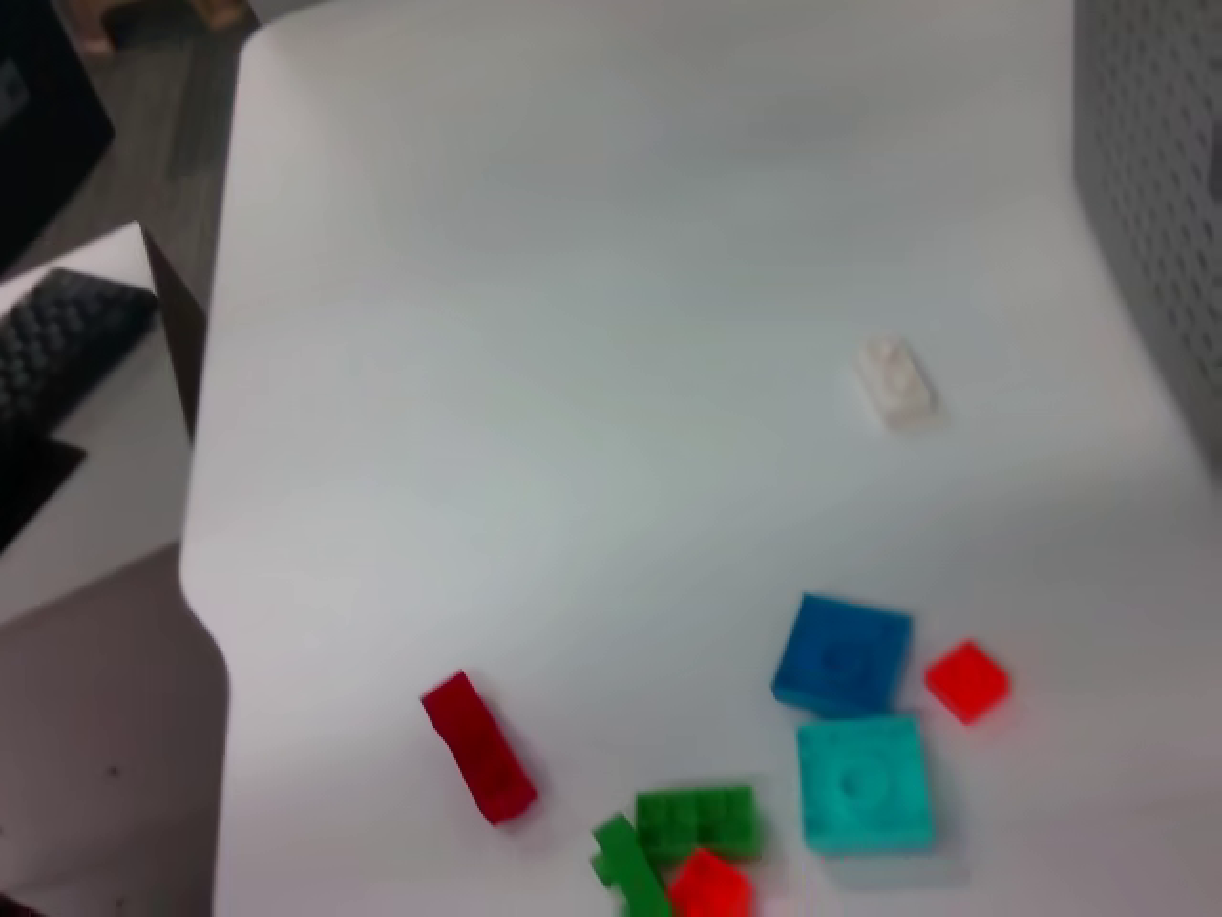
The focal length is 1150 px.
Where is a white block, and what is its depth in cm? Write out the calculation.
Location: (892, 381)
Edge pixels: (867, 394), (916, 369)
Size in the image = √((916 - 867)² + (394 - 369)²) = 55 px
Real size ≈ 1.8 cm
Distance from the camera = focal length · real size / size in the image = 1150 · 1.8 / 55 = 37.6 cm
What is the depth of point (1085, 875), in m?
0.281
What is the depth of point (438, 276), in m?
0.489
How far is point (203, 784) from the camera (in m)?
0.876
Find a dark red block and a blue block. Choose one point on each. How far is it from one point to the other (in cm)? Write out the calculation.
Dark red block: at (503, 791), depth ≈ 32.7 cm
Blue block: at (846, 650), depth ≈ 32.4 cm
Gap in the image plane ≈ 10.4 cm
Depth gap = 32.7 - 32.4 = 0.3 cm
Total distance = √(gap in the image plane² + depth gap²) = √(10.4² + 0.3²) = 10.4 cm
